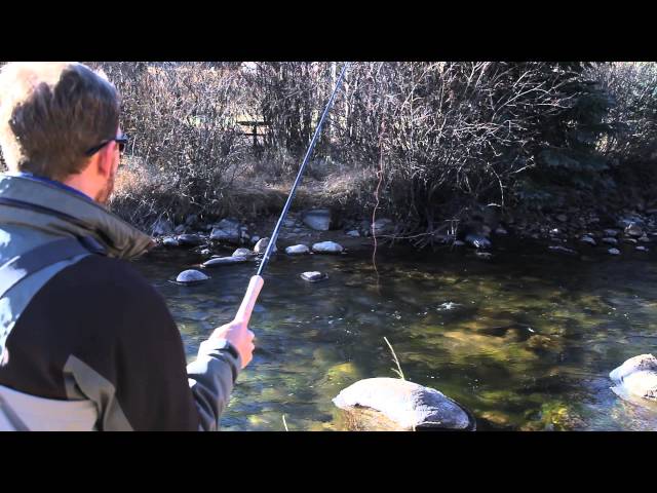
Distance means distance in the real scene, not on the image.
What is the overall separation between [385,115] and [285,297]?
14.6 ft

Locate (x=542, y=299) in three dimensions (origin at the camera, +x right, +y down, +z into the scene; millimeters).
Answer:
(2827, 698, 8031)

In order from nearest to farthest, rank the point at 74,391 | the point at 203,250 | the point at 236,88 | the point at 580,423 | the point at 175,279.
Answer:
the point at 74,391 < the point at 580,423 < the point at 175,279 < the point at 203,250 < the point at 236,88

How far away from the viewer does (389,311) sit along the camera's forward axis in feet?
24.3

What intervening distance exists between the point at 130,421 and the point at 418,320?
611 centimetres

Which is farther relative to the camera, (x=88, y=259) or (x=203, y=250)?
(x=203, y=250)

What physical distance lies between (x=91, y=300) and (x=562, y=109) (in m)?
11.4

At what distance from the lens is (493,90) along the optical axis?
34.5ft

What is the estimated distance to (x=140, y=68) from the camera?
36.9ft

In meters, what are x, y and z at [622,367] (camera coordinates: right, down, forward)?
(2.76, 1.13, 5.71)

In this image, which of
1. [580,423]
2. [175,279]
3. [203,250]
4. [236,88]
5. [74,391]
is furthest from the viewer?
[236,88]

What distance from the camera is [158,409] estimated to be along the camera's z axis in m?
1.25

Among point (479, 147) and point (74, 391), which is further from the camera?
point (479, 147)

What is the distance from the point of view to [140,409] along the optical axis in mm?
1224

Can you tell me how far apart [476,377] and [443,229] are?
561 cm

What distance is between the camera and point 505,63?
419 inches

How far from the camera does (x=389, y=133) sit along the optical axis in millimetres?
10750

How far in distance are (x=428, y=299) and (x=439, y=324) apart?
0.85 m

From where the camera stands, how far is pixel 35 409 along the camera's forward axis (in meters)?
1.17

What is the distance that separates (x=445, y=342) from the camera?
6.54 m

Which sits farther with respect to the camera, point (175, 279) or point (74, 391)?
point (175, 279)

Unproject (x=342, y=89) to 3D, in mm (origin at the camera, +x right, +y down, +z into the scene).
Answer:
(266, -2999, 11648)

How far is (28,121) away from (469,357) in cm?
549
